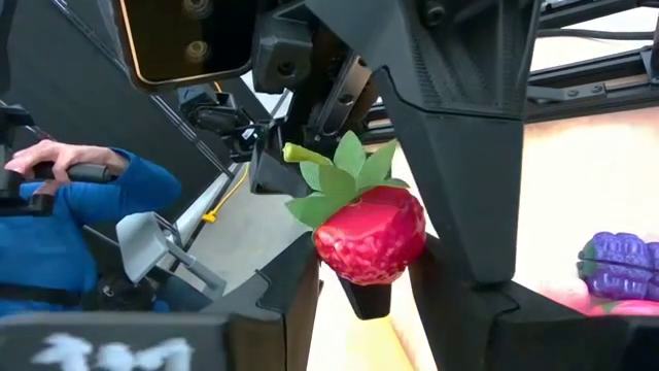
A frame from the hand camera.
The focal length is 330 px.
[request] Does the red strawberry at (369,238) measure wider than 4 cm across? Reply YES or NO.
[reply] NO
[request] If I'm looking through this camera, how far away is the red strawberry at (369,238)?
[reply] 8.6 cm
